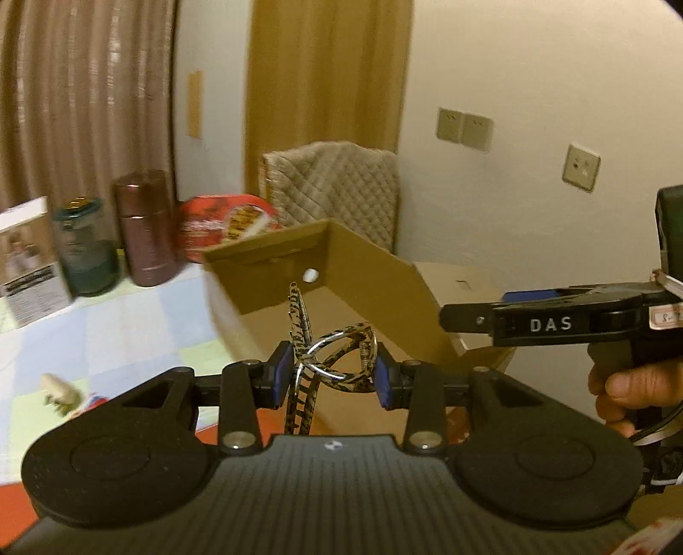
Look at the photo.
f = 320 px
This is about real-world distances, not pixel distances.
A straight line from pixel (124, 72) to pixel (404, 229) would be 129 centimeters long.
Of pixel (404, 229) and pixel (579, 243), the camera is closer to pixel (579, 243).
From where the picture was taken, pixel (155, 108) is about 109 centimeters away.
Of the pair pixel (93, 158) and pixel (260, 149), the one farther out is pixel (93, 158).
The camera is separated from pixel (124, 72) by 91 centimeters.
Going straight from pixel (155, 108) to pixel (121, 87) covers 20 centimeters.
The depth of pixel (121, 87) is 93 centimeters.
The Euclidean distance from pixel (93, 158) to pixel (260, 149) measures 94 centimeters.
